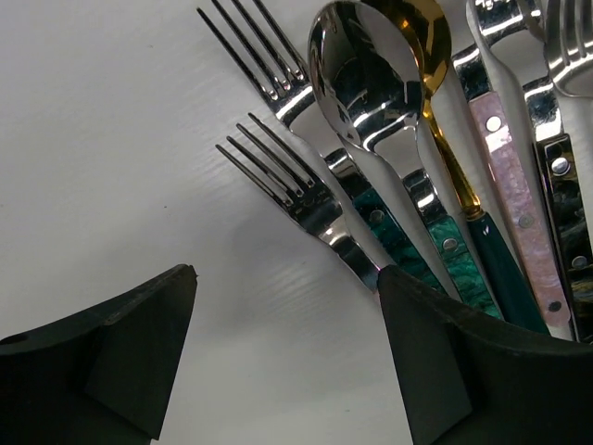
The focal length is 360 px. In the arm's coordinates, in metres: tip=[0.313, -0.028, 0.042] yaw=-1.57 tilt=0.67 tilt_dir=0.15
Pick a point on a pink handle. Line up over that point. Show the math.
Pink handle: at (528, 231)
Where the gripper would land: (294, 246)
Error right in the image ≈ 0.105 m
Error up in the image ≈ 0.011 m
Image right, in the arm's axes = (cos(yaw), sin(yaw)) = (cos(-1.57), sin(-1.57)) = (0.001, -1.000)
Image up, in the arm's axes = (-sin(yaw), cos(yaw)) = (1.000, 0.001)
Move = error right · image right + error up · image up = 0.105 · (0.001, -1.000) + 0.011 · (1.000, 0.001) = (0.011, -0.105) m
Target = tip + move = (0.313, -0.028) + (0.011, -0.105) = (0.324, -0.133) m
Distance to move = √(0.011² + (-0.105)²) = 0.106 m
Lined up already (within 0.02 m)? 0.106 ≥ 0.02, so no
